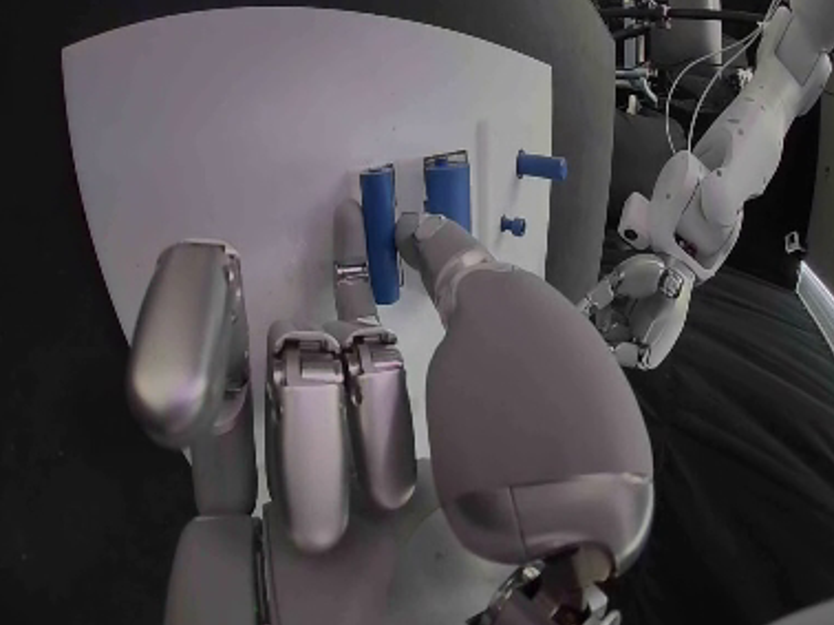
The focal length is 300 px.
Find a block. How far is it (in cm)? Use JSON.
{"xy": [446, 188], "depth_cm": 15.4}
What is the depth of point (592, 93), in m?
0.425
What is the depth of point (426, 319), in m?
0.206
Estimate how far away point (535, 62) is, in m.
0.253
